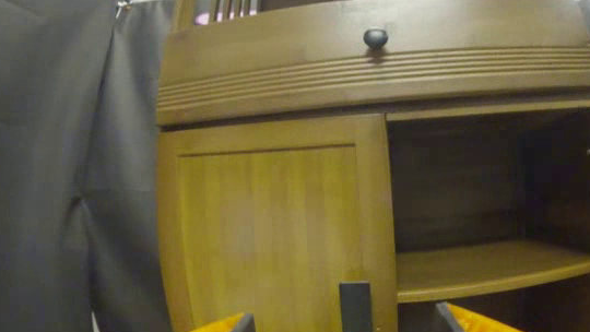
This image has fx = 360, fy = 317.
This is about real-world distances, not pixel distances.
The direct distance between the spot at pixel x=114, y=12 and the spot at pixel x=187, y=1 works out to 101.8 cm.
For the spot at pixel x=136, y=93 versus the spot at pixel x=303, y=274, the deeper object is the spot at pixel x=136, y=93.
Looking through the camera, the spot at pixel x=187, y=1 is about 51.7 cm away.
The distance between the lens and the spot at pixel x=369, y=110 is 38.5 cm.
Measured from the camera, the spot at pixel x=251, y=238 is 40.3 cm away.
